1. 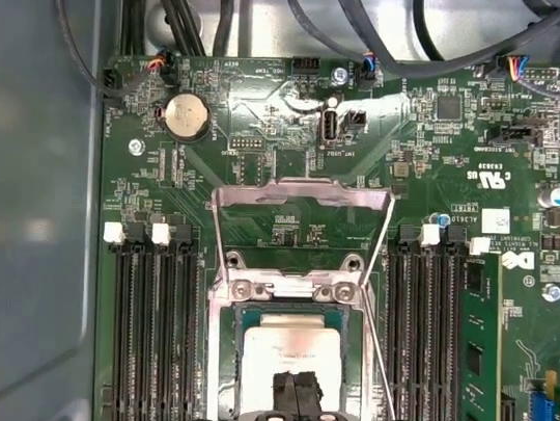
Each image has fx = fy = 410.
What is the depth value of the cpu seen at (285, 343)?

0.179 m

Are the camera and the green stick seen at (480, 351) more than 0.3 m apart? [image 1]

no

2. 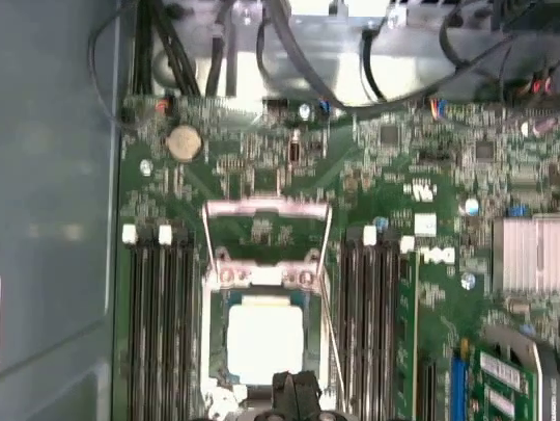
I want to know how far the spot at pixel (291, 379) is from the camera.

0.148 m

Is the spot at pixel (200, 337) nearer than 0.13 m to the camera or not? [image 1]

no

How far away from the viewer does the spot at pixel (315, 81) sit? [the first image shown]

0.196 m

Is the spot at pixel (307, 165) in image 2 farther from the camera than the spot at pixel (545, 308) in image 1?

yes

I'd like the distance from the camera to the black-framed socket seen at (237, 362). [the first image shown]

0.184 m

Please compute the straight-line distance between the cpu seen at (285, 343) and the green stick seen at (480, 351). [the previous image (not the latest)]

0.080 m

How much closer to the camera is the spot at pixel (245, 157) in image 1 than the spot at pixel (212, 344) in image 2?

0.047 m

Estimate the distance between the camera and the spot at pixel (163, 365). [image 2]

0.236 m

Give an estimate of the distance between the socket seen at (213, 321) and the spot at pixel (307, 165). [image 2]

0.108 m

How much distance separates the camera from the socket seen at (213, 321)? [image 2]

0.241 m

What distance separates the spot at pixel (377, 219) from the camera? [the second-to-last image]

0.192 m

